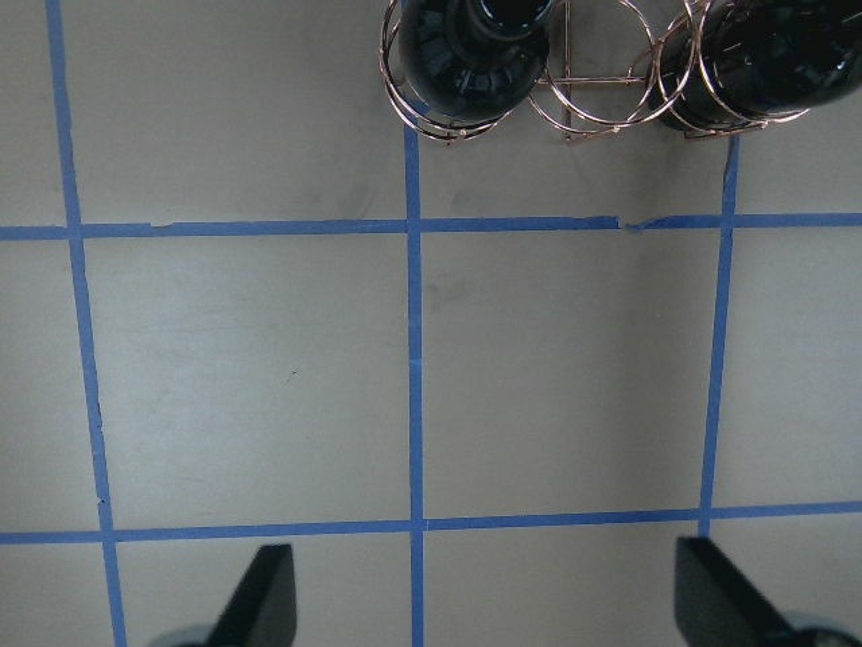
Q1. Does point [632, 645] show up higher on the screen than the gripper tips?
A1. No.

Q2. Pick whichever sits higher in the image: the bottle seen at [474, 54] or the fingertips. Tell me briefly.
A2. In the image, the bottle seen at [474, 54] appears higher than the fingertips.

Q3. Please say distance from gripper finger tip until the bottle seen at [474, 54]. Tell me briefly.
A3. Around 19.8 centimeters, I'd say.

